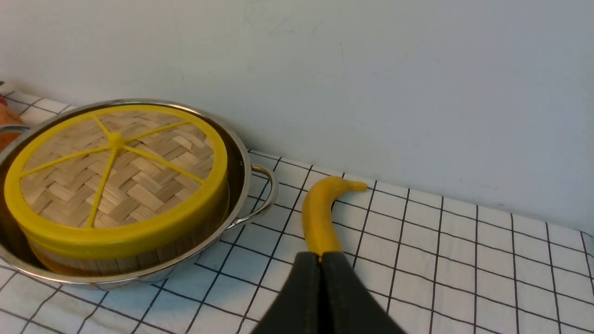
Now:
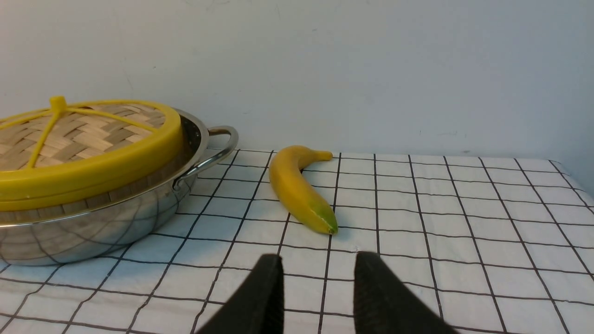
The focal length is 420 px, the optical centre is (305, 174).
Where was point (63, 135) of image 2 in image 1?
[119, 186]
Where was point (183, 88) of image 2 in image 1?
[233, 95]
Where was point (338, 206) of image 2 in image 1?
[359, 257]
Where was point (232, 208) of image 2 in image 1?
[263, 242]
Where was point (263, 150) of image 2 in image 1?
[303, 165]
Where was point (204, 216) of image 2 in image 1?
[237, 247]
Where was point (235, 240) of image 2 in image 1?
[261, 284]
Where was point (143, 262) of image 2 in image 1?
[180, 295]
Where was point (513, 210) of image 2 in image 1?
[522, 296]
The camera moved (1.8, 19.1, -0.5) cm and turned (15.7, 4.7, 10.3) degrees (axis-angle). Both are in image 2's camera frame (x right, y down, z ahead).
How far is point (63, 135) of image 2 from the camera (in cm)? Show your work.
Match in image 1: (119, 186)
Lens distortion: small
Without the rotation = (119, 186) rotated by (-15.7, -4.7, -10.3) degrees = (80, 349)
Shift in y = 349 - 135 = 214 px
Pixels from centre = 349 - 174 = 175 px
Depth = (focal length · move down - pixels from centre · move ahead) / shift = (420 · 19.1 - 175 · (-0.5)) / 214 = (8022 - (-87.5)) / 214 = 8109.5 / 214 = 37.9 cm
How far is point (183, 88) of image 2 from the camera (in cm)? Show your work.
Match in image 1: (233, 95)
Lens distortion: small
Without the rotation = (233, 95) rotated by (-15.7, -4.7, -10.3) degrees = (195, 228)
Shift in y = 228 - 88 = 140 px
Pixels from centre = 228 - 174 = 54 px
Depth = (focal length · move down - pixels from centre · move ahead) / shift = (420 · 19.1 - 54 · (-0.5)) / 140 = (8022 - (-27)) / 140 = 8049 / 140 = 57.5 cm
